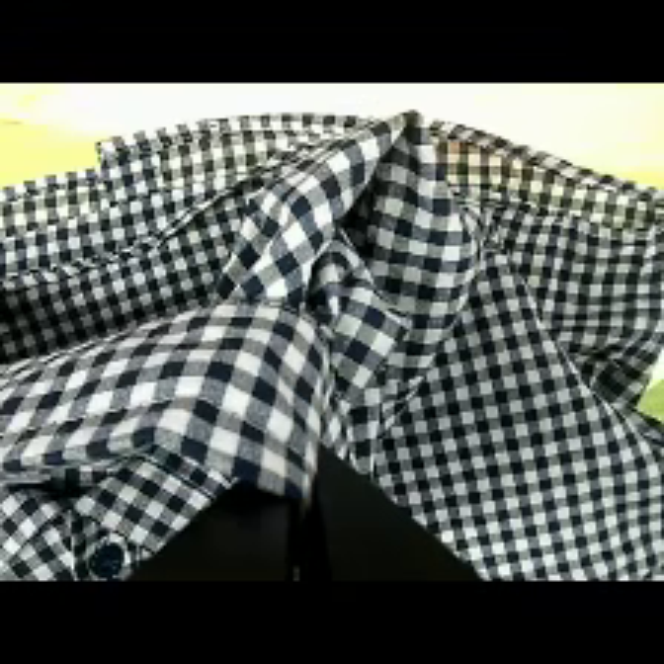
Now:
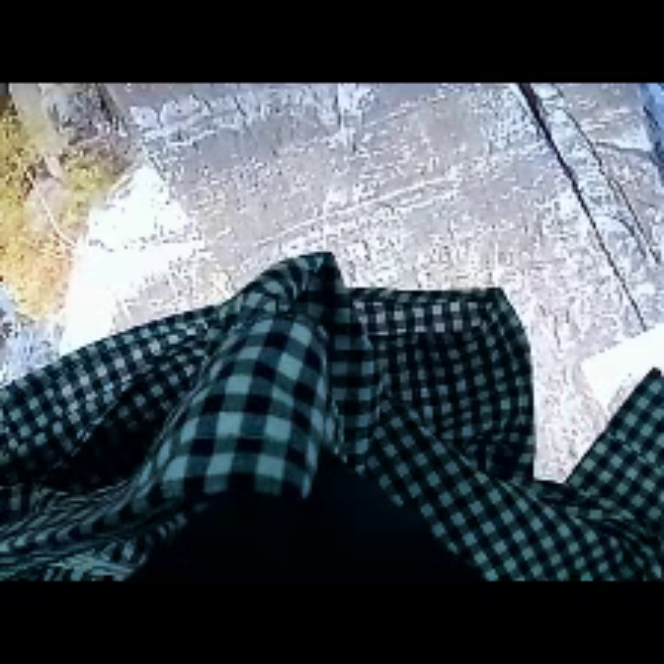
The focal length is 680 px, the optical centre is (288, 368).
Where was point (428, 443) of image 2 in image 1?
[539, 337]
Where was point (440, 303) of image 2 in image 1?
[607, 191]
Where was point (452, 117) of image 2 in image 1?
out of view
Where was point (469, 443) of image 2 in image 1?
[582, 352]
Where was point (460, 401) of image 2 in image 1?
[590, 306]
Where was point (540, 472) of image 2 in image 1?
[644, 406]
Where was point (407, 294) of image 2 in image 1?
[574, 170]
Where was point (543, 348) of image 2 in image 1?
out of view
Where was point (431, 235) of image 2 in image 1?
out of view
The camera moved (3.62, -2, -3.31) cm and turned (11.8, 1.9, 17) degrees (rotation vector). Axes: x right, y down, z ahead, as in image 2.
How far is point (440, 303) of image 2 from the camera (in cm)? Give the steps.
Same point in image 1: (607, 191)
Lens distortion: small
With the camera's turn undone = (607, 191) rotated by (-11.8, -1.9, -17) degrees = (525, 258)
Shift in x = 525 − 440 = 85 px
Pixels from centre = 525 − 288 = 237 px
Depth = (focal length × move right − pixels from centre × move ahead) / shift = (680 × 3.62 − 237 × (-3.31)) / 85 = (2461.6 − (-784.47)) / 85 = 3246.07 / 85 = 38.2 cm
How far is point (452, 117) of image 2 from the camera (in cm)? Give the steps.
Same point in image 1: out of view, so can't triangulate
Depth by eye ≈ 40.1 cm
